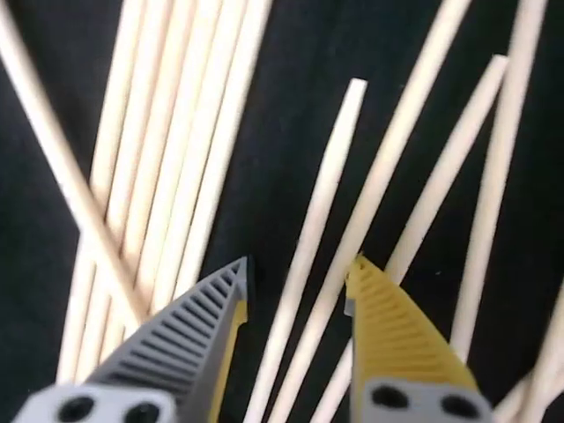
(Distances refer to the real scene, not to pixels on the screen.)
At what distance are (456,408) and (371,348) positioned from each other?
2.0cm

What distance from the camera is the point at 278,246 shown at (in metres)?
0.137

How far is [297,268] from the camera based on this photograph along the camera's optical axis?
13.9cm

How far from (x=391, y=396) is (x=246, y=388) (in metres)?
0.099

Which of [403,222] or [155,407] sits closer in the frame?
[155,407]

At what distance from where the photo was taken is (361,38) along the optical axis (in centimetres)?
11.1

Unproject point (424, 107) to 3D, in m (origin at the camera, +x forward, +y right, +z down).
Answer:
(0.116, 0.044, -0.029)

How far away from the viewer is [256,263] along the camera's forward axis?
14.0 centimetres

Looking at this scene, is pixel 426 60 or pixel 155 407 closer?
pixel 155 407

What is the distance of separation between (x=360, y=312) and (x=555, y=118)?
7.9cm

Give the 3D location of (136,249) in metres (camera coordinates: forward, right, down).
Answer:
(0.144, -0.049, 0.015)

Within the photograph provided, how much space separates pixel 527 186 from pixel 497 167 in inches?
0.44

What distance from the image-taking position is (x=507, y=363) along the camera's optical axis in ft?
0.478

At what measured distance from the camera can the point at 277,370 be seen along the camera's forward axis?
15.6 cm

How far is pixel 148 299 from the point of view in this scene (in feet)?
0.493

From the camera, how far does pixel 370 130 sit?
0.120 meters

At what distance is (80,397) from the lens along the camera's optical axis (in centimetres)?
7.2

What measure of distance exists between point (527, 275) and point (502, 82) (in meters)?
0.064

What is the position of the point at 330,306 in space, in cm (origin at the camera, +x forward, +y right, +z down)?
(14.3, 2.1, 3.6)

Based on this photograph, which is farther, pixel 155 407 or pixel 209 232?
pixel 209 232
